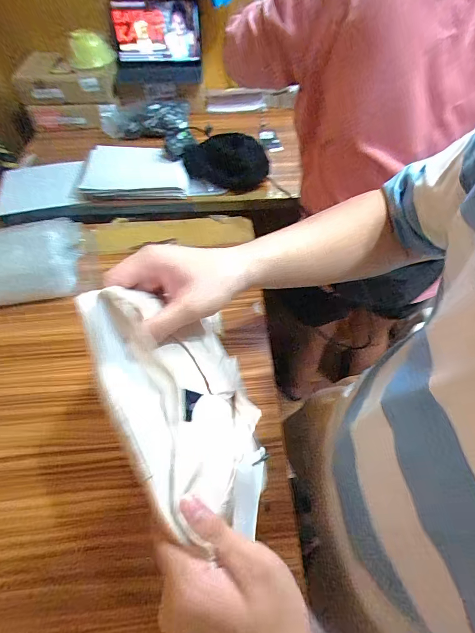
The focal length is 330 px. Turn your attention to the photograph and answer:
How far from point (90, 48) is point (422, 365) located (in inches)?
45.72

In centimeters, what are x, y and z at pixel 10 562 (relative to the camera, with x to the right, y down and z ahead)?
(-27.9, 30.3, 40.6)

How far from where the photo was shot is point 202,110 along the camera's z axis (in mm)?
1074

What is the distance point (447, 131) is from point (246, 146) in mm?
540

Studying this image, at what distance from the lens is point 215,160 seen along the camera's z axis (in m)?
0.877

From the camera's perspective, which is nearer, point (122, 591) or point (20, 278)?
point (122, 591)

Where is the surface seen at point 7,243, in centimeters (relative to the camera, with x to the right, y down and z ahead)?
(-41.8, -13.3, 60.2)

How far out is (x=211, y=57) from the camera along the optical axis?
1.072 metres

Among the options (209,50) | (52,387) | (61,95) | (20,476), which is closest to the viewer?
(20,476)

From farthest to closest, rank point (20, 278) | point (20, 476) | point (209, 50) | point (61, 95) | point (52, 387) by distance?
1. point (209, 50)
2. point (61, 95)
3. point (20, 278)
4. point (52, 387)
5. point (20, 476)

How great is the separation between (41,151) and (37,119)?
0.347ft

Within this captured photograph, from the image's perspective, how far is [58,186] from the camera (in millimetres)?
945

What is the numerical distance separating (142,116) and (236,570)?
108.5 centimetres

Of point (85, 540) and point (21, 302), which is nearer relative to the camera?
point (85, 540)

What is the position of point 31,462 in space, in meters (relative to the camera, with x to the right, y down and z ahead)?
(-0.296, 0.210, 0.475)

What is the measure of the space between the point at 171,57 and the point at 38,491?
1.177 m

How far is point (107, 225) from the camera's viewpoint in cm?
76.0

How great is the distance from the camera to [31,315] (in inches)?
24.60

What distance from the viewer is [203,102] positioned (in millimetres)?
1109

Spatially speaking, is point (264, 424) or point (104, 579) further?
point (264, 424)

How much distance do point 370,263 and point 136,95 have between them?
0.994 meters

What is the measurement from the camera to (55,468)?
47.0cm

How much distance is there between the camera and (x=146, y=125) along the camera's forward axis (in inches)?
38.11
